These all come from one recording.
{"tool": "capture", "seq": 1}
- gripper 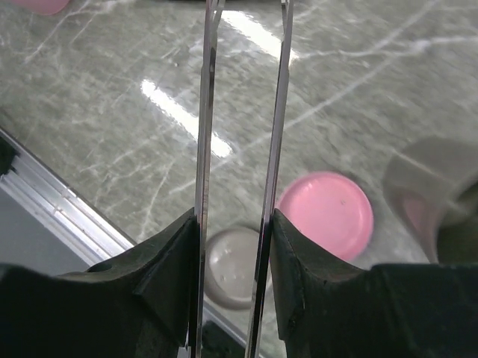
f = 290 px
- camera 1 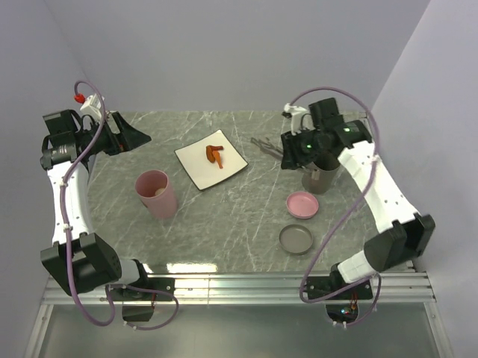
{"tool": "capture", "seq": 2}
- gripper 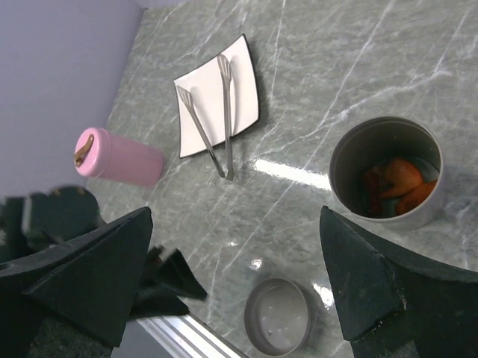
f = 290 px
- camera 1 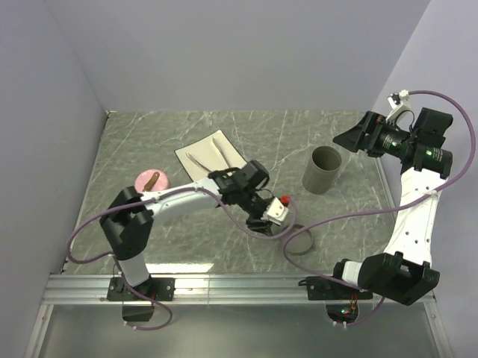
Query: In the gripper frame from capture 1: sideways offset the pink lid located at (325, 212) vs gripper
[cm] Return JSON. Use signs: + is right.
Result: {"right_cm": 10.5}
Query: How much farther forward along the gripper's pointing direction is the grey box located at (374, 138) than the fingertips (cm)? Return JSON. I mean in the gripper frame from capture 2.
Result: {"answer_cm": 17.0}
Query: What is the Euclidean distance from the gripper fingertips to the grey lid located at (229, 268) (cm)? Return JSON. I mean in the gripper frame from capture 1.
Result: {"answer_cm": 29.3}
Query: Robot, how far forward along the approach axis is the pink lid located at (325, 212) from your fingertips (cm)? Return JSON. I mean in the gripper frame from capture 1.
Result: {"answer_cm": 12.0}
